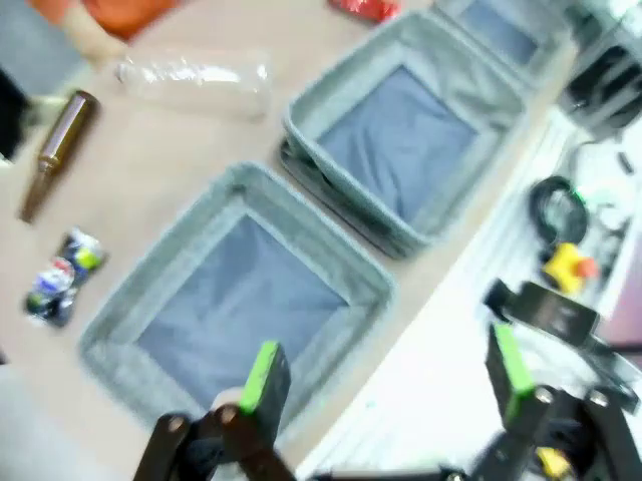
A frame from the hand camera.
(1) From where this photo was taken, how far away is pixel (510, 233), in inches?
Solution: 25.2 in
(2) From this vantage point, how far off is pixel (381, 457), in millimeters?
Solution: 523 mm
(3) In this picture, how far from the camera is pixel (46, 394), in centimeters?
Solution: 34.7 cm
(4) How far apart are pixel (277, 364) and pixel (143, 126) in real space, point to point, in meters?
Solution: 0.435 m
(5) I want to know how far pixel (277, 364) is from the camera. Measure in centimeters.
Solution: 12.3 cm
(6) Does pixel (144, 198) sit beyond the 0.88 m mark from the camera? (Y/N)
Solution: N
